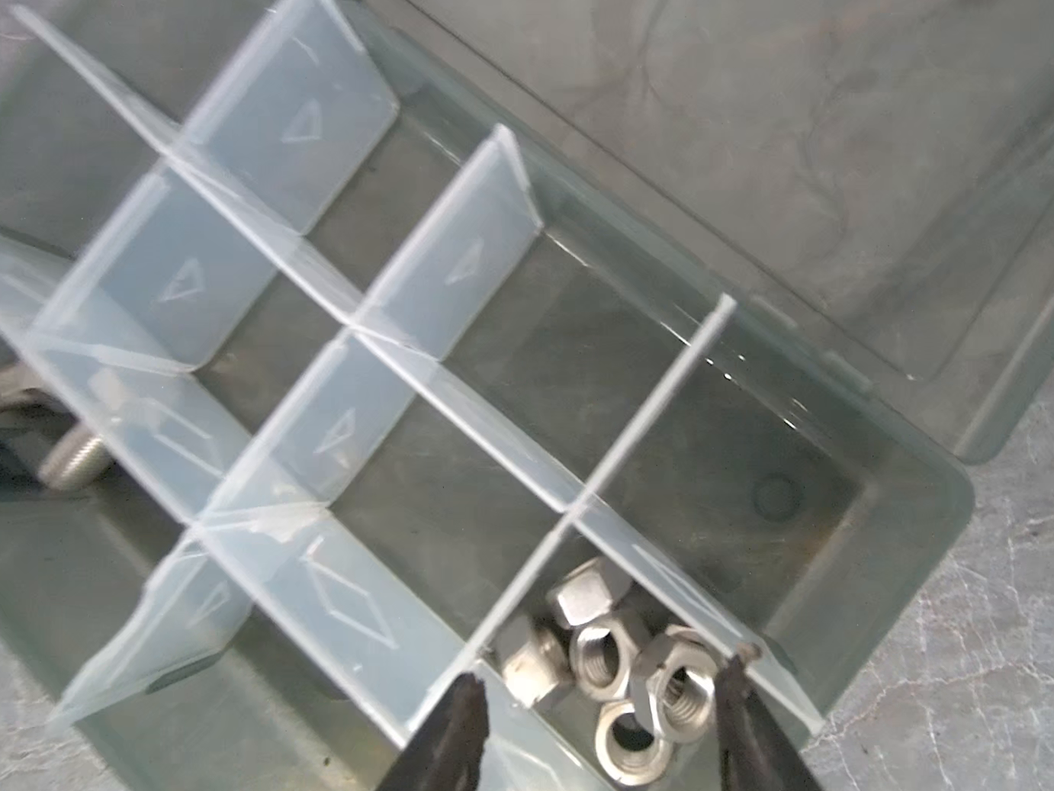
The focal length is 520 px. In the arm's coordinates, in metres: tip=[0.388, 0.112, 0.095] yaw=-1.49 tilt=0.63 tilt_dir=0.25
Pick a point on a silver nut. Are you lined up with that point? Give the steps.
Silver nut: pixel (674, 670)
Spot straight below the gripper: (612, 626)
Error right in the image ≈ 0.018 m
Error up in the image ≈ -0.011 m
Image right, in the arm's axes = (cos(yaw), sin(yaw)) = (cos(-1.49), sin(-1.49)) = (0.081, -0.997)
Image up, in the arm's axes = (-sin(yaw), cos(yaw)) = (0.997, 0.081)
Move = error right · image right + error up · image up = 0.018 · (0.081, -0.997) + (-0.011) · (0.997, 0.081) = (-0.010, -0.019) m
Goal = tip + move = (0.388, 0.112) + (-0.010, -0.019) = (0.378, 0.093) m
Distance to move = √((-0.010)² + (-0.019)²) = 0.021 m
Lined up (within 0.02 m)? 0.021 ≥ 0.02, so no
